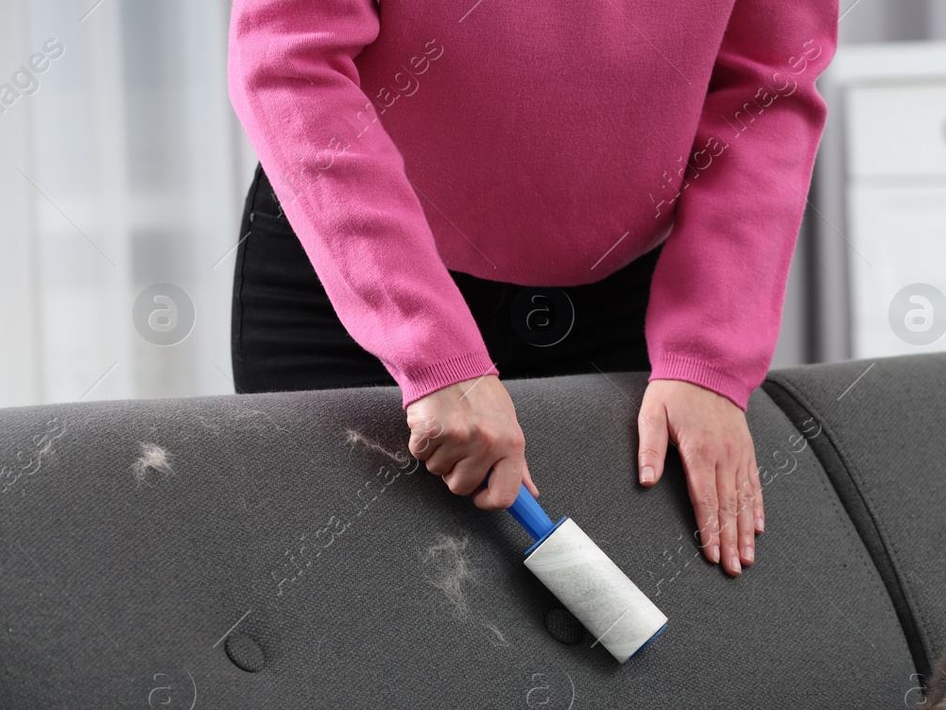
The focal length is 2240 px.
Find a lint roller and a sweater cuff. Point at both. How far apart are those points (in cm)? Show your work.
Lint roller: pixel (587, 581), depth ≈ 171.8 cm
Sweater cuff: pixel (443, 375), depth ≈ 169.3 cm
Gap in the image plane ≈ 19.0 cm
Depth gap = 171.8 − 169.3 = 2.5 cm
Total distance = √(gap in the image plane² + depth gap²) = √(19.0² + 2.5²) = 19.2 cm
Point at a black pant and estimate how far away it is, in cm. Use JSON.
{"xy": [502, 317], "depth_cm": 193.7}
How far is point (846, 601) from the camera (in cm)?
188.1
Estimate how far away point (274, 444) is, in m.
1.72
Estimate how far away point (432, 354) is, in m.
1.69
